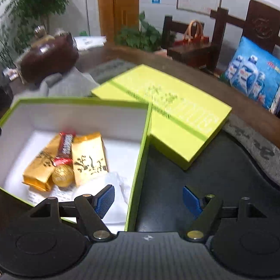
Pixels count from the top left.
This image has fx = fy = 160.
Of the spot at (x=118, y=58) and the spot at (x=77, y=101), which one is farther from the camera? the spot at (x=118, y=58)
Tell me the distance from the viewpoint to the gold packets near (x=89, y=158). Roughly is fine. ~25 centimeters
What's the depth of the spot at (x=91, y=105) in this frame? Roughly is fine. ~25 centimeters
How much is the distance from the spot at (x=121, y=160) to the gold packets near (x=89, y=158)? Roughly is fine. ~6 centimeters
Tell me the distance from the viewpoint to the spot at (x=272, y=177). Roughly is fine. ~24 centimeters
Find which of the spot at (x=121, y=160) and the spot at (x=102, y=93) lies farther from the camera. the spot at (x=102, y=93)
